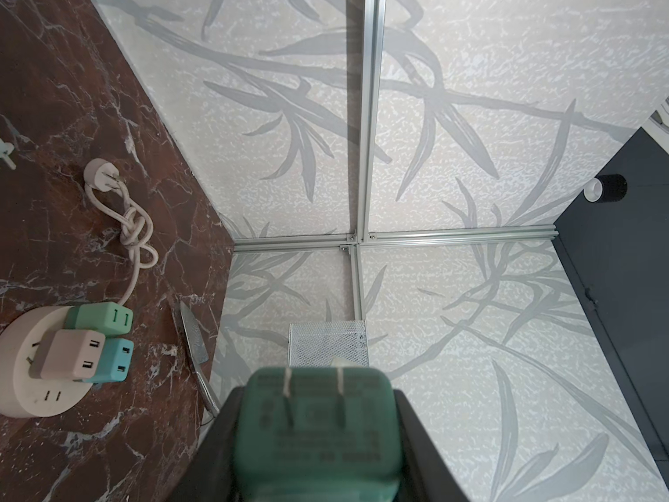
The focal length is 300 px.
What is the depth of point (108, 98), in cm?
41.9
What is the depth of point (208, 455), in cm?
6.8
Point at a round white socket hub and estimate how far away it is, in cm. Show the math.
Location: (22, 396)
Edges: (19, 316), (46, 416)
Size in pixels = sqrt((46 - 19)^2 + (416 - 316)^2) = 104 px
Real size ≈ 9.4 cm
Distance from the camera = focal length * real size / size in pixels = 300 * 9.4 / 104 = 27.1 cm
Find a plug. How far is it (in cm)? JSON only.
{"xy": [107, 318], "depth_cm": 30.9}
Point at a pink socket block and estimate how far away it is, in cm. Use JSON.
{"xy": [72, 358], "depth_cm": 27.5}
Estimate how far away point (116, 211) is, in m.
0.42
